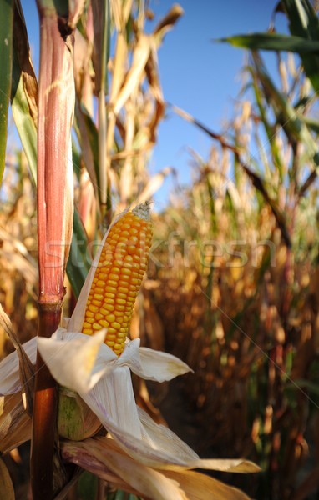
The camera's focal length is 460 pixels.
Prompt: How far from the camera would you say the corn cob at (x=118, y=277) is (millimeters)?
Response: Around 407mm.

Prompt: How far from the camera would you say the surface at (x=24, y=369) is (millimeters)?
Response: Around 384mm.

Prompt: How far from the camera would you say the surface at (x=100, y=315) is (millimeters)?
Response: Around 401mm.

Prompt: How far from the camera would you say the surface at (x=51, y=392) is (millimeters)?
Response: Around 370mm.

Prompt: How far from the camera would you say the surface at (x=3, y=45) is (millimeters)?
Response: Around 378mm.

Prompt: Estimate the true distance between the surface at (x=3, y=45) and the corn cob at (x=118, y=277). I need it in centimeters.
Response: ~21.5cm

